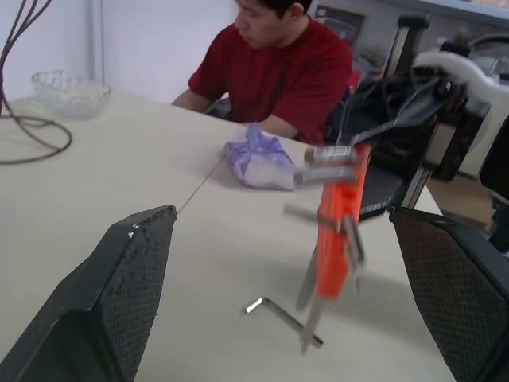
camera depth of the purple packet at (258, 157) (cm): 44.7
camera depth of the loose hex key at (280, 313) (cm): 27.9
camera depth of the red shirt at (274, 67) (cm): 85.1
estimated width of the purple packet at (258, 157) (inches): 4.4
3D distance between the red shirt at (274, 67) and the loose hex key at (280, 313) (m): 0.729
